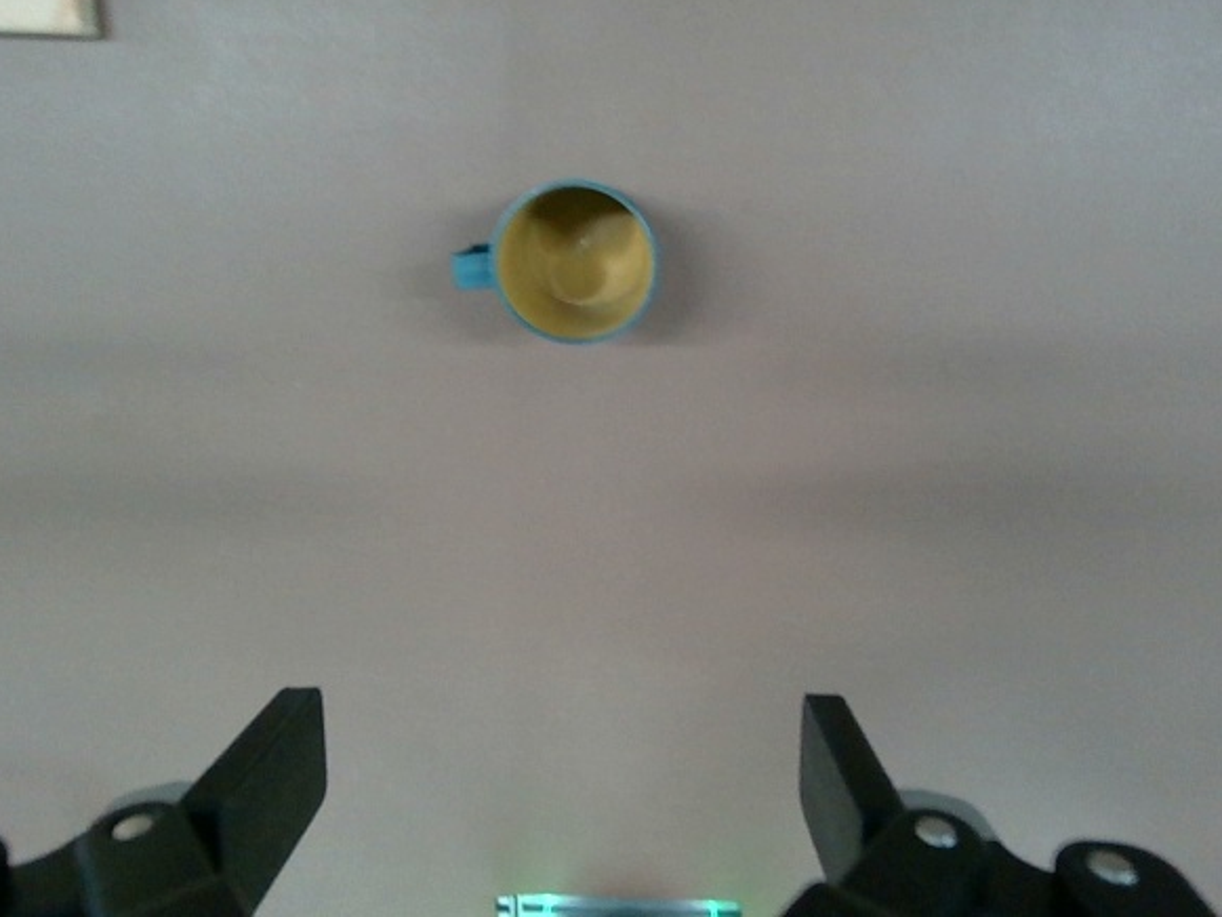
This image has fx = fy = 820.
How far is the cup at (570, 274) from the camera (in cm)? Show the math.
Real size ≈ 9.2 cm
Edges: (513, 207), (619, 332)
Size in the image = √((619 - 513)² + (332 - 207)²) = 164 px
Depth = focal length · real size / size in the image = 820 · 9.2 / 164 = 46.0 cm
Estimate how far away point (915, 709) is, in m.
0.588
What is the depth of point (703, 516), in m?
0.546
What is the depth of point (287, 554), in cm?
55.7
